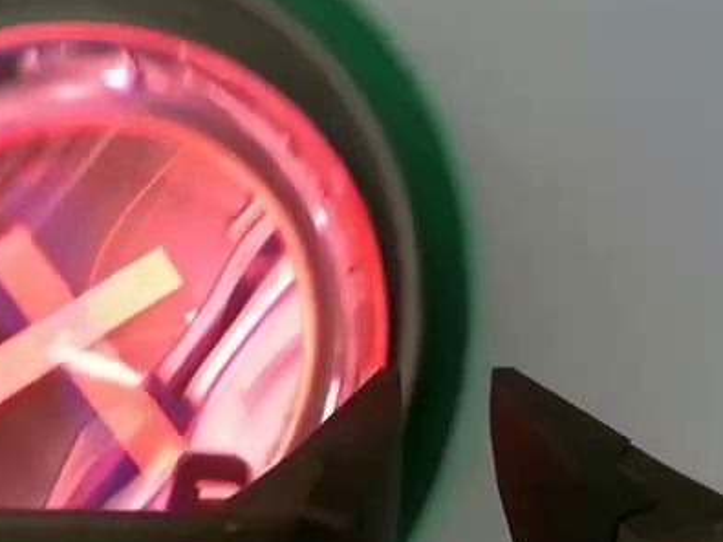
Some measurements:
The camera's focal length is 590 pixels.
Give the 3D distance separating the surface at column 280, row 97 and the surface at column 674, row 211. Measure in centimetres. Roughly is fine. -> 12 centimetres
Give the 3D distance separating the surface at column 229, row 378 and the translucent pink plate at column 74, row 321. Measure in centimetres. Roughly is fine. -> 4 centimetres
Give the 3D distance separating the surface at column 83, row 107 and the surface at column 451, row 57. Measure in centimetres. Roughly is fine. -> 11 centimetres
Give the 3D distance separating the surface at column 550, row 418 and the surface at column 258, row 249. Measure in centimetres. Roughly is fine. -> 8 centimetres
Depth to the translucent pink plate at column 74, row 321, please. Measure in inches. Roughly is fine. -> 5 inches
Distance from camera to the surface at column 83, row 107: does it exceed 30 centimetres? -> no
